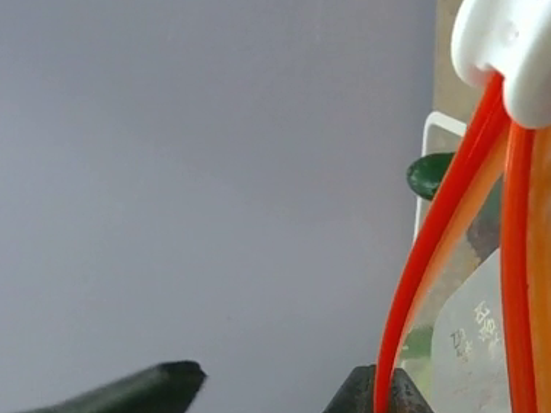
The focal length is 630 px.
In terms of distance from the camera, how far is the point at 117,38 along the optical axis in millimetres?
615

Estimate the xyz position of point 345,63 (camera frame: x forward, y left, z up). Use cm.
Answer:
(66.3, -7.4, 15.0)

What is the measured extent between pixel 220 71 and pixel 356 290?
0.934 feet

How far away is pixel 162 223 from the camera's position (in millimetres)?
662

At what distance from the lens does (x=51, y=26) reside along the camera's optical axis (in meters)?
0.602

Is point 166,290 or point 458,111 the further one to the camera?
point 166,290

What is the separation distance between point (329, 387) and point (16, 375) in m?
0.328

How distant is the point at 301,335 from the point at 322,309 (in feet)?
0.124

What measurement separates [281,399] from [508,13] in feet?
2.287

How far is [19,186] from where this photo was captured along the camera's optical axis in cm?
62.7

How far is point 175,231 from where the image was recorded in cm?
66.7

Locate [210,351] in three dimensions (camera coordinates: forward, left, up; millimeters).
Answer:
(705, 68, -158)

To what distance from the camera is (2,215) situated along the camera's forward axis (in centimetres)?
63.0

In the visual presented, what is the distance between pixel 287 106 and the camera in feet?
2.171

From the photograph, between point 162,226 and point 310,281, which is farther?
point 310,281

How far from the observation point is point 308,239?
700 mm

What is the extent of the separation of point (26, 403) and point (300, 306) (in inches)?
11.36

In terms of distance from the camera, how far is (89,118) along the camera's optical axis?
0.626 metres

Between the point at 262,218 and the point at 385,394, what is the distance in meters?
0.570

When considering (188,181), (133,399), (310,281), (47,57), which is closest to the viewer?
(133,399)

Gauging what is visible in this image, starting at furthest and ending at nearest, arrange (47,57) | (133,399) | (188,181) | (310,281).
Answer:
(310,281)
(188,181)
(47,57)
(133,399)

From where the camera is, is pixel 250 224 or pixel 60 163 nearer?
pixel 60 163

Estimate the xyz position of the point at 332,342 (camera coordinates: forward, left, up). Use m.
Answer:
(0.736, -0.067, -0.159)
